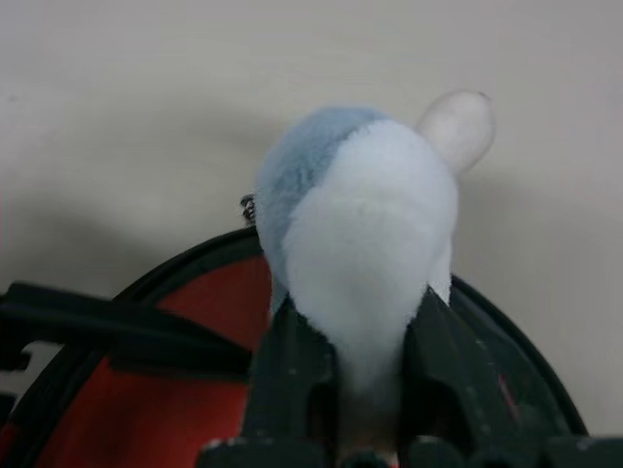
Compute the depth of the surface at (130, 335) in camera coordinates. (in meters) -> 0.098 m
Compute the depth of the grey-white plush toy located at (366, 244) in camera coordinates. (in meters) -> 0.061 m
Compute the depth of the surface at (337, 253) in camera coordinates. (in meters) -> 0.061 m
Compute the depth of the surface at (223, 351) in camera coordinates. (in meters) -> 0.105 m
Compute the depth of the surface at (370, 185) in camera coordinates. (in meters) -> 0.064 m
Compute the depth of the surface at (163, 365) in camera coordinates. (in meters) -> 0.103 m
